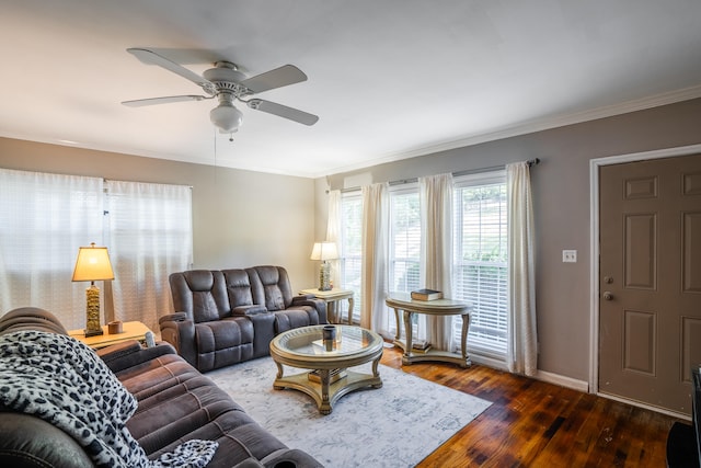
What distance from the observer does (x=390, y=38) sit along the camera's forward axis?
6.23ft

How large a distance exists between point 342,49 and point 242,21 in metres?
0.57

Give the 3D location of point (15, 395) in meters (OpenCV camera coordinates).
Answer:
(-0.81, 0.39, 0.83)

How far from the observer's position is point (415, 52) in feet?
6.66

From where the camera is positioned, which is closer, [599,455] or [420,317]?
[599,455]

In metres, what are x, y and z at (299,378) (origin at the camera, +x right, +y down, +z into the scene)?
(-0.46, 1.29, 3.07)

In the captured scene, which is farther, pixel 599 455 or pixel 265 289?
pixel 265 289

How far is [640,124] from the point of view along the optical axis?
2760 millimetres

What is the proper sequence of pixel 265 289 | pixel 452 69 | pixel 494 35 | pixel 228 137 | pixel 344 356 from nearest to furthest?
pixel 494 35
pixel 452 69
pixel 344 356
pixel 228 137
pixel 265 289

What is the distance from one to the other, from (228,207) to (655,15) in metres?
4.61

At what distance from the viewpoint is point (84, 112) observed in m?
2.92

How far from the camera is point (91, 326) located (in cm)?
295

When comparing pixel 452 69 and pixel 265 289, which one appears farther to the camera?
pixel 265 289

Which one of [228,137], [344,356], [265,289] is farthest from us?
[265,289]

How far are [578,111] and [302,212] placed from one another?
13.2ft

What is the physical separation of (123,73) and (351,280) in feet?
12.5

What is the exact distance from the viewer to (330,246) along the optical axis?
16.5 ft

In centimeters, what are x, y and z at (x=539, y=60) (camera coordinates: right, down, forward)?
(118, -108, 214)

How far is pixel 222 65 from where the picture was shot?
2.12 m

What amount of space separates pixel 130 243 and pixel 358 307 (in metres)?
3.13

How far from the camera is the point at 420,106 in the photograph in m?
2.89

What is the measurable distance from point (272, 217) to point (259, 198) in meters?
0.36

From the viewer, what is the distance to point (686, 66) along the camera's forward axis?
7.22 feet
